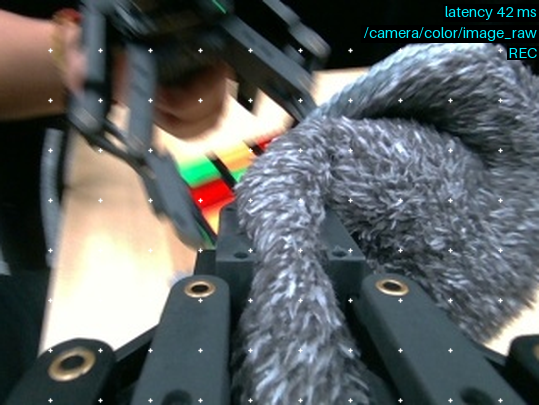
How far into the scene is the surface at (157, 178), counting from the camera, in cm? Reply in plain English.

It's about 13.8 cm away.

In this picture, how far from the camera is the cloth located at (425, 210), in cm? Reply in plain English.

9.6 cm.

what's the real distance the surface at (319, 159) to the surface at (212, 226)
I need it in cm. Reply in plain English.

It comes to 6.4 cm.

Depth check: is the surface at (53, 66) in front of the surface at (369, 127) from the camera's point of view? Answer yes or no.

No.

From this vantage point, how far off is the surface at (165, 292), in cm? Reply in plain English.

The camera is 24.4 cm from the surface at (165, 292).

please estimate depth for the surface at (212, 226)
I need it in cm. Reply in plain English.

I'd say 13.8 cm.

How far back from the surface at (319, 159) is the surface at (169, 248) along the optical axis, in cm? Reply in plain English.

My estimate is 18.8 cm.

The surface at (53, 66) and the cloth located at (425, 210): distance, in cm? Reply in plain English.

Straight line: 26.9 cm.

